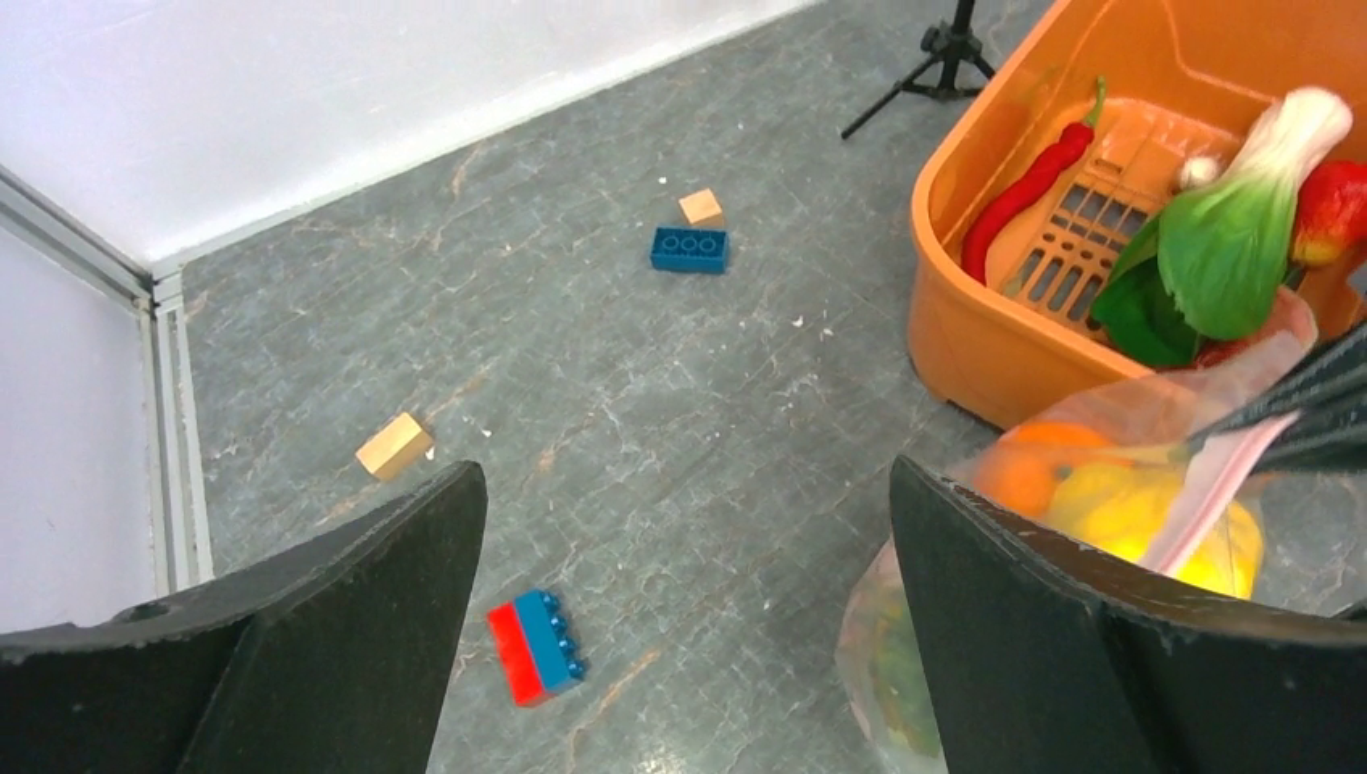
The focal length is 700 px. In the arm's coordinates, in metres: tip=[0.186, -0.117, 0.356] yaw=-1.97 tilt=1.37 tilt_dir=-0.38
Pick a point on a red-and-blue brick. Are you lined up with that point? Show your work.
Red-and-blue brick: at (529, 628)
Spot straight below the gripper: (751, 666)
Offset right in the image ≈ -0.143 m
Offset up in the image ≈ 0.023 m
Image right, in the arm's axes = (cos(yaw), sin(yaw)) = (cos(-1.97), sin(-1.97)) = (-0.389, -0.921)
Image up, in the arm's axes = (-sin(yaw), cos(yaw)) = (0.921, -0.389)
Move = offset right × image right + offset up × image up = -0.143 × (-0.389, -0.921) + 0.023 × (0.921, -0.389) = (0.077, 0.123) m
Target = tip + move = (0.186, -0.117) + (0.077, 0.123) = (0.263, 0.006) m
Distance to move = √(0.077² + 0.123²) = 0.145 m
Lined up (within 0.02 m)? 0.145 ≥ 0.02, so no
